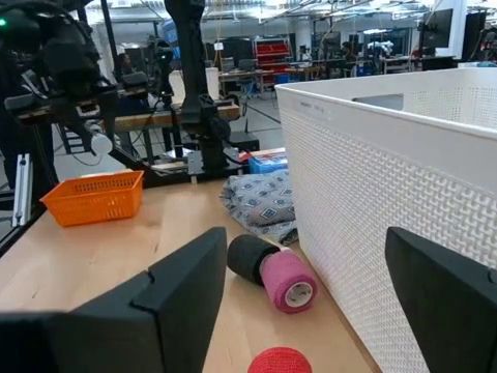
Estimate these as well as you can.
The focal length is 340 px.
Operator: Should a hand pushing the black roll at column 250, row 249 toward the gripper rest on its left side, camera's view?
Robot: Yes.
Operator: Under the convention that brightness falls off with distance from the lens in a depth image, which object shows up more dimly, the red roll at column 279, row 359 or the black roll at column 250, row 249?
Robot: The black roll.
Operator: To bring the black roll at column 250, row 249 within the gripper's grasp, should the gripper travel toward the camera image's right side?
Robot: No.
